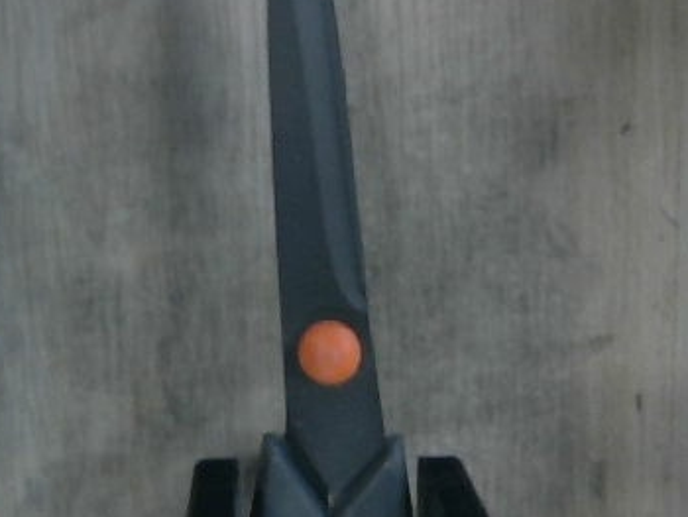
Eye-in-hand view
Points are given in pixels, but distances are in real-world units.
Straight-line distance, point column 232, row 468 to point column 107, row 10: 8 centimetres.
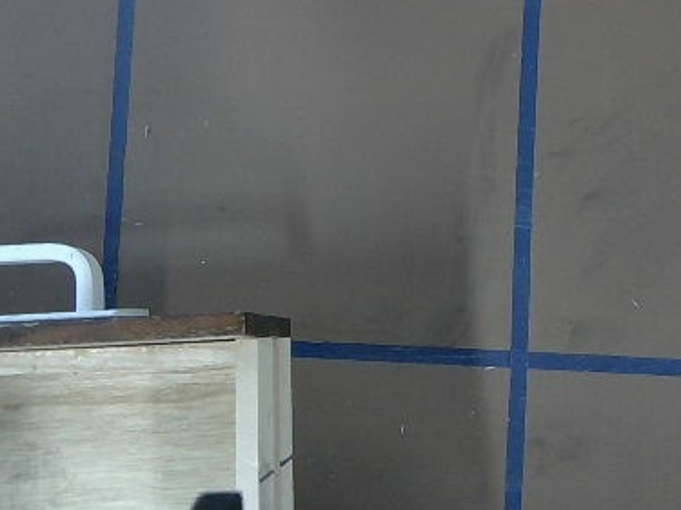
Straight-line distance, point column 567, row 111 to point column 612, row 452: 20 centimetres.
